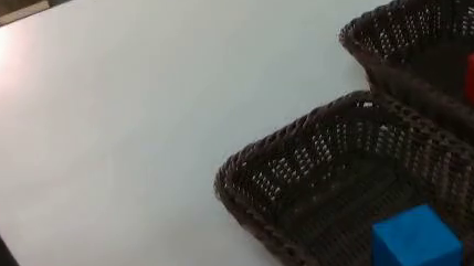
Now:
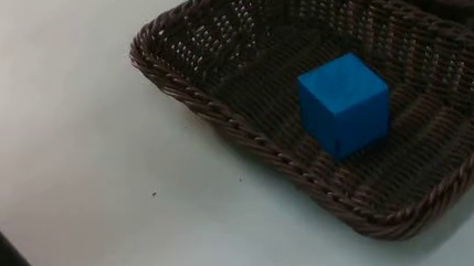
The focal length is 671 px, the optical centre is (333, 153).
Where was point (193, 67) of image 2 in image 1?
[270, 197]
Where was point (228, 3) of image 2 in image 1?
[308, 137]
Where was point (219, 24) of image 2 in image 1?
[298, 157]
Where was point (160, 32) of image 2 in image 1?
[244, 164]
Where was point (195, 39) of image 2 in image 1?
[274, 170]
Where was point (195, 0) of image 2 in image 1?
[278, 134]
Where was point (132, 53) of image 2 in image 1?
[216, 184]
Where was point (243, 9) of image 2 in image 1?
[322, 143]
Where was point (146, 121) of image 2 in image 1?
[220, 247]
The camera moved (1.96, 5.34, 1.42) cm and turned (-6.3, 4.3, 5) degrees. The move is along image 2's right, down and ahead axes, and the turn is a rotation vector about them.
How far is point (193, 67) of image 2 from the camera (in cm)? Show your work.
Same point in image 1: (270, 197)
Lens distortion: small
With the camera's turn undone = (270, 197) rotated by (6.3, -4.3, -5) degrees = (220, 131)
Disparity in y = 131 − 67 = 64 px
Pixels from centre = 131 − 153 = -22 px
Depth = (focal length × move down − pixels from centre × move ahead) ÷ disparity = (671 × 5.34 − (-22) × 1.42) ÷ 64 = (3583.14 − (-31.24)) ÷ 64 = 3614.38 ÷ 64 = 56.5 cm
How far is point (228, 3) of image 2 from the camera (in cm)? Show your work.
Same point in image 1: (308, 137)
Lens distortion: small
With the camera's turn undone = (308, 137) rotated by (6.3, -4.3, -5) degrees = (252, 67)
Disparity in y = 67 − 3 = 64 px
Pixels from centre = 67 − 153 = -86 px
Depth = (focal length × move down − pixels from centre × move ahead) ÷ disparity = (671 × 5.34 − (-86) × 1.42) ÷ 64 = (3583.14 − (-122.12)) ÷ 64 = 3705.26 ÷ 64 = 57.9 cm
